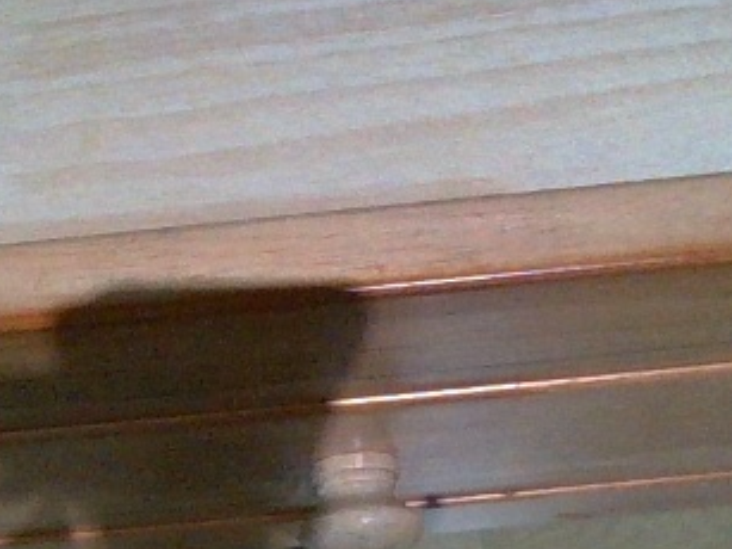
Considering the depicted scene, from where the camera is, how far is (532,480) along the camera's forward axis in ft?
0.699

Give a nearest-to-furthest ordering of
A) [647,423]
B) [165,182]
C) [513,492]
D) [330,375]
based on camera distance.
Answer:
[330,375] < [647,423] < [513,492] < [165,182]

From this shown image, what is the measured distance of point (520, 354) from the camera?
14.8cm

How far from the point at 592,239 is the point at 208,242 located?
5.1 cm

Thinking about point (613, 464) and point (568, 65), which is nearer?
point (613, 464)

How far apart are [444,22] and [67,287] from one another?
20.2 centimetres

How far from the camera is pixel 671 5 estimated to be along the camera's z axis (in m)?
0.304

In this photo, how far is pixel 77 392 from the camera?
143 millimetres

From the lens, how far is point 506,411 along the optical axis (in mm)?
167

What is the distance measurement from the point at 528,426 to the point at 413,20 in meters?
0.164

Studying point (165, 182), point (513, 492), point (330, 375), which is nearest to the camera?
point (330, 375)

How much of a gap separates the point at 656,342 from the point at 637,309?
0.51 inches

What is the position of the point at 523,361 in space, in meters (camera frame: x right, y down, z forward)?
(0.024, 0.014, 0.150)

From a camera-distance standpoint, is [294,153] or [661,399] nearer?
[661,399]

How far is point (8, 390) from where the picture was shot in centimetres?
13.9

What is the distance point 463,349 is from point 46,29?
214 millimetres

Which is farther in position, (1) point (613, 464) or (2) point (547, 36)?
(2) point (547, 36)

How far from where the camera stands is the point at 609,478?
0.218 meters

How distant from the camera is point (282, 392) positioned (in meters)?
0.151

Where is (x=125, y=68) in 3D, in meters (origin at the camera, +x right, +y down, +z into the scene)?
(-0.074, -0.063, 0.293)

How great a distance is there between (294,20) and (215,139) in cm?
5.0

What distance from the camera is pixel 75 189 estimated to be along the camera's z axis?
0.882ft

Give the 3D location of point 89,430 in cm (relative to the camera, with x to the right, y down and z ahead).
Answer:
(-4.7, 2.6, 15.5)
